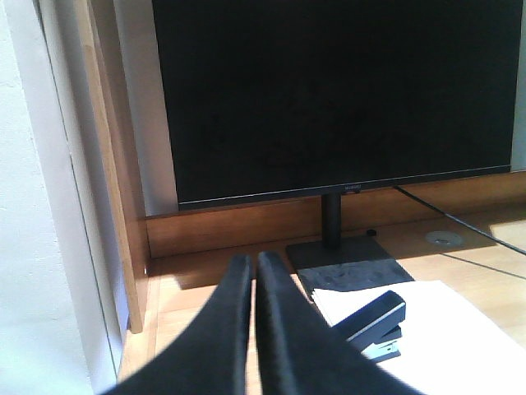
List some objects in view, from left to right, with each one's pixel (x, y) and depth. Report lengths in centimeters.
- black computer monitor: [265, 99], 58.5 cm
- black stapler: [374, 330], 46.6 cm
- white paper sheet: [446, 346], 47.5 cm

